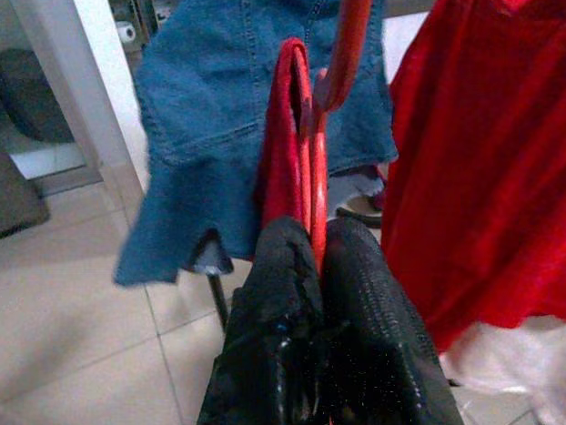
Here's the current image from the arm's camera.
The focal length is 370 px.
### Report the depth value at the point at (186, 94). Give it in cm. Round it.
27 centimetres.

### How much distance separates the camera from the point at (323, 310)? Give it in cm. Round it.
7 centimetres.

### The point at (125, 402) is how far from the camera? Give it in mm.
802 millimetres.

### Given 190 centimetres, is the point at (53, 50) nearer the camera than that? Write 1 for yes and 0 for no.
1

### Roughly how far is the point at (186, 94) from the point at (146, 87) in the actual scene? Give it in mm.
28 millimetres.

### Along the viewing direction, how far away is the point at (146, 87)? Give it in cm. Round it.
26 centimetres.

